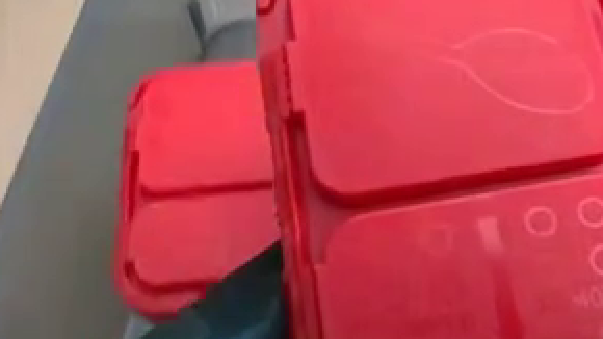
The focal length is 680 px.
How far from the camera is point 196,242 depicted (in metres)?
0.156

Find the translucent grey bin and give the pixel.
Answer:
[71,217]

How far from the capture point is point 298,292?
3.14 inches

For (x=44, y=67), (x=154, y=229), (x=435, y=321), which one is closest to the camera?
(x=435, y=321)

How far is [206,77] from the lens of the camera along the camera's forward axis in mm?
176

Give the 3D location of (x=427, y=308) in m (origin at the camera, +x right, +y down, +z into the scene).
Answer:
(0.014, 0.015, 0.075)

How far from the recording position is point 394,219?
0.077 meters

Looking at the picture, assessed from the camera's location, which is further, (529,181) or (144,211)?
(144,211)

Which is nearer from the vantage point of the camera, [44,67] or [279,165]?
[279,165]

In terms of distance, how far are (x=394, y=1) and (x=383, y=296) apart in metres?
0.037

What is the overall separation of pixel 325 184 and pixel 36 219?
120mm

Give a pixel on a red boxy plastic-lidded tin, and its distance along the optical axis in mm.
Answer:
(481, 163), 77 mm

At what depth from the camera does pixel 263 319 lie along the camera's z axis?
76 millimetres

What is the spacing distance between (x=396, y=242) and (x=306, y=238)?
11 mm

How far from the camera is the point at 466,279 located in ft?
0.247

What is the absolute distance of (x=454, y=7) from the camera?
3.28 inches

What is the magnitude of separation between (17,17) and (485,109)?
0.950 feet

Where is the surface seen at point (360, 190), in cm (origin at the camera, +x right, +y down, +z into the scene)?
(0.7, 0.2, 7.8)

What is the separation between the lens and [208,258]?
15.3 centimetres
